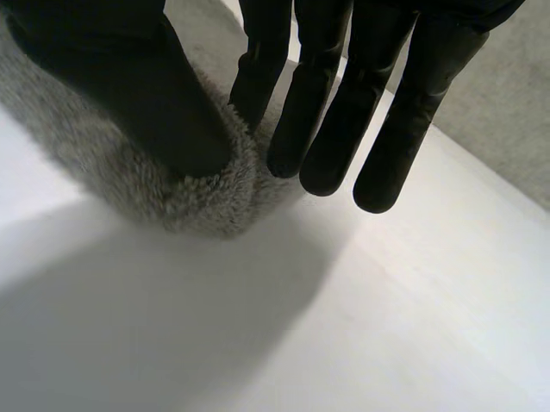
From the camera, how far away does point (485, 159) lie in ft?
2.047

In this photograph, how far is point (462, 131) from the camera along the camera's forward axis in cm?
62.8

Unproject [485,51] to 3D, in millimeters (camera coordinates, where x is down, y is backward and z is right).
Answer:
(-263, -572, 358)

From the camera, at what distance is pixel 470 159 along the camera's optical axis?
60.0cm

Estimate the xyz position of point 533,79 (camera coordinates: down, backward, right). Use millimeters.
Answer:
(-207, -554, 423)

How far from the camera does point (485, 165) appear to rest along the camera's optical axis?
0.623 m

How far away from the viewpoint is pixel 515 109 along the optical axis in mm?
578

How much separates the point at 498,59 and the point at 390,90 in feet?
0.586

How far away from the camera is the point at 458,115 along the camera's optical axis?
623 mm

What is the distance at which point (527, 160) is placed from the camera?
1.947ft

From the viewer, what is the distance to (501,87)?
578 mm

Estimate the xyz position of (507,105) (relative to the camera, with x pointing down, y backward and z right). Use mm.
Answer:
(-173, -582, 400)

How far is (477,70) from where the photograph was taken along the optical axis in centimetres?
58.7
